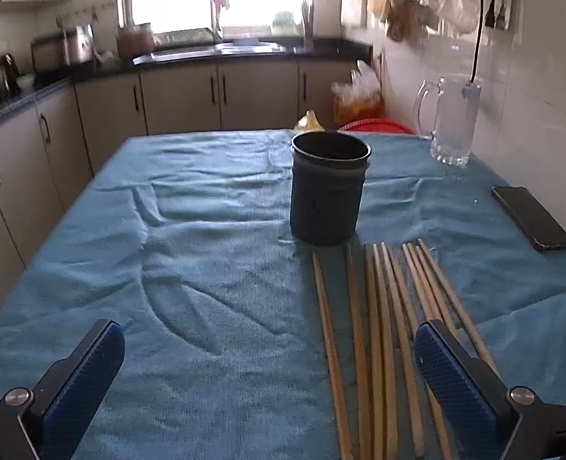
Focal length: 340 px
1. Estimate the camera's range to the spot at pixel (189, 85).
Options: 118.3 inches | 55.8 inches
55.8 inches
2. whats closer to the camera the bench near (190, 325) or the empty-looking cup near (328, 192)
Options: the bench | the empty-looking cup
the bench
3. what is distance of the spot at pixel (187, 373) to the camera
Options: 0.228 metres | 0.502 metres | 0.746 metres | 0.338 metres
0.228 metres
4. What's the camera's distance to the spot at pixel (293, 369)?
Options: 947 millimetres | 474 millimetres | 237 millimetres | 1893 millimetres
237 millimetres
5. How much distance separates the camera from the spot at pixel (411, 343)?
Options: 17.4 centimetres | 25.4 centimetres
25.4 centimetres
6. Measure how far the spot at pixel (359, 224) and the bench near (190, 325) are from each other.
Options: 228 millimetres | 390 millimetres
228 millimetres
